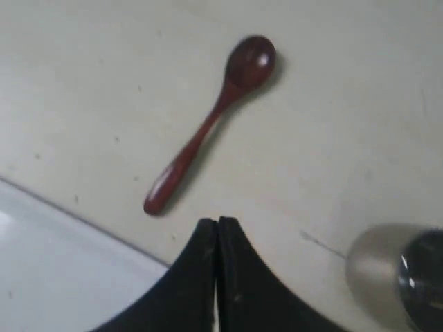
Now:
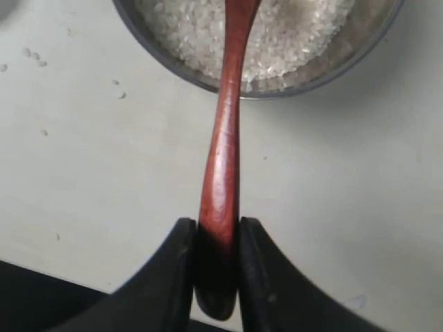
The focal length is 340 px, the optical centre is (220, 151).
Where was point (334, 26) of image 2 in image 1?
out of view
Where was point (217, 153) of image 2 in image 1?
moved
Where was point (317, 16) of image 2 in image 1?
out of view
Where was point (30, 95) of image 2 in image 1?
out of view
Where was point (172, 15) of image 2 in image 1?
out of view
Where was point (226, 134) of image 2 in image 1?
moved
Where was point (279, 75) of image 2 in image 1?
out of view
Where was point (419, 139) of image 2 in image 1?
out of view
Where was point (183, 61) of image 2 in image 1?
out of view
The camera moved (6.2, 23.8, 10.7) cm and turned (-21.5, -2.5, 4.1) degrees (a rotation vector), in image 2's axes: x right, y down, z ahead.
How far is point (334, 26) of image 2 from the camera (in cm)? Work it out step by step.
Match in image 1: out of view, so can't triangulate
Depth ≈ 17.8 cm
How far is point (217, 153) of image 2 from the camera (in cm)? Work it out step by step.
Match in image 1: it moved, so can't triangulate
Depth ≈ 10.3 cm
